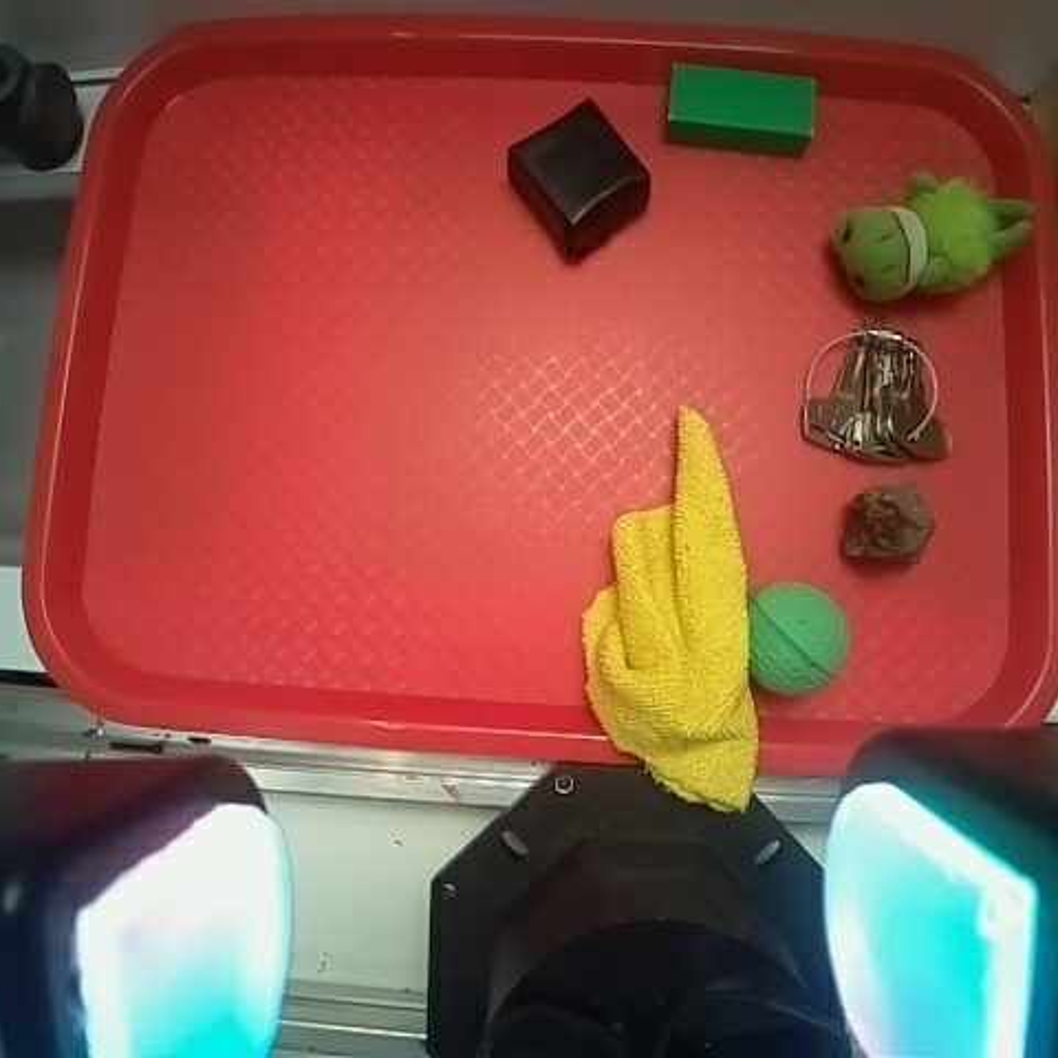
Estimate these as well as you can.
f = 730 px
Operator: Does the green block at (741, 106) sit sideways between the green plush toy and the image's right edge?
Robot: No.
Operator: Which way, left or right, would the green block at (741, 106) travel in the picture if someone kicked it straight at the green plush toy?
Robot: Right.
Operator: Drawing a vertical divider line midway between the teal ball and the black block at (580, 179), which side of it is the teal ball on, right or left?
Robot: Right.
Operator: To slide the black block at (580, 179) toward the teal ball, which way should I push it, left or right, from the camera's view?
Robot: Right.
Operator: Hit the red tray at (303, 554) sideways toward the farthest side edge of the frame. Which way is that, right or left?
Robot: Right.
